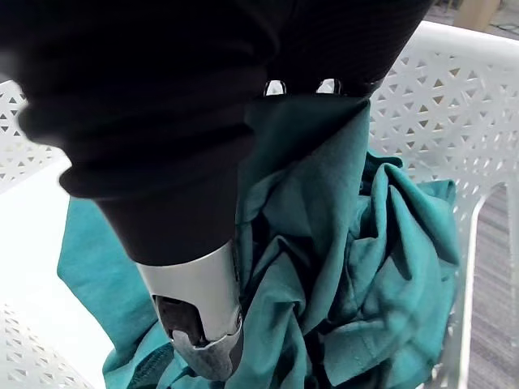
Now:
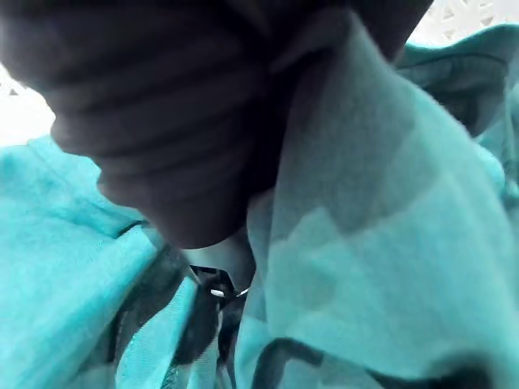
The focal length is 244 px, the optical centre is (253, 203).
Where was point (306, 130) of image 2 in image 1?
moved
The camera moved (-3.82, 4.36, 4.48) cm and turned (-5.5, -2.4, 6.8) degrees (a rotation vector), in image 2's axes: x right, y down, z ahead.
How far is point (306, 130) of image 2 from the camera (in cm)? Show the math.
Same point in image 1: it moved, so can't triangulate
Estimated depth ≈ 5.4 cm
